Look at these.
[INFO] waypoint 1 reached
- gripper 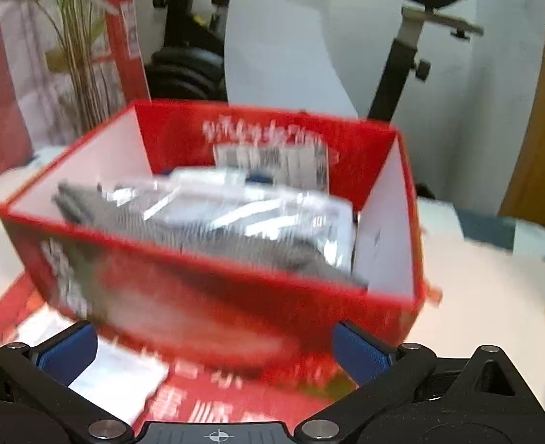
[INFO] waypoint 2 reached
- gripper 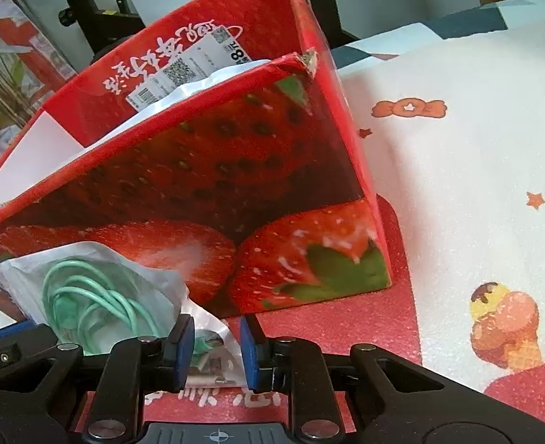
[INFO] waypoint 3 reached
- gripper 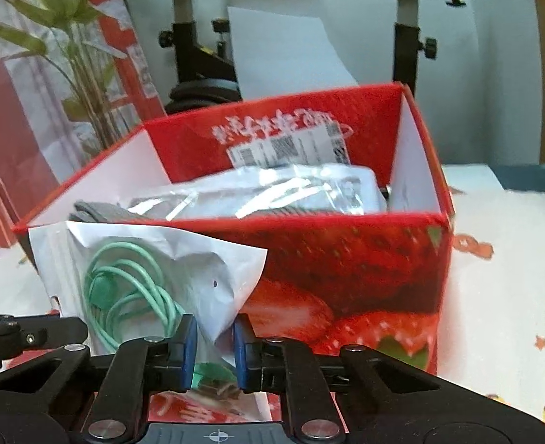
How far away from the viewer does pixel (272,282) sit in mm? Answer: Roughly 183 millimeters from the viewpoint.
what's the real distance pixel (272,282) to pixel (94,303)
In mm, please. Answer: Just about 92 millimeters.
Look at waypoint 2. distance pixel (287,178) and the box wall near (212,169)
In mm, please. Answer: About 25 millimeters apart.
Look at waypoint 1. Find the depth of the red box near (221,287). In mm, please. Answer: It's roughly 196 millimeters from the lens.
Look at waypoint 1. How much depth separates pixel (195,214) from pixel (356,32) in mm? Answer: That's about 654 millimeters.
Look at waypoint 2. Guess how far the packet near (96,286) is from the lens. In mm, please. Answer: Somewhere near 162 millimeters.
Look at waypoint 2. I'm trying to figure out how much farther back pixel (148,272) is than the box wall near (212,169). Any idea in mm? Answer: Depth difference is 43 millimeters.
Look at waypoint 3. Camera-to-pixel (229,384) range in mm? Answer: That's 152 millimeters.
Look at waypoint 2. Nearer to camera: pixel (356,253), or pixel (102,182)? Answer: Pixel (102,182).
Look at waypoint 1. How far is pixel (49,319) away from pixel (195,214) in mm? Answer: About 178 millimeters, straight-line.
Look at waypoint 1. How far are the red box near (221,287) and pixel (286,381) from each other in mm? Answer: Close to 102 millimeters.
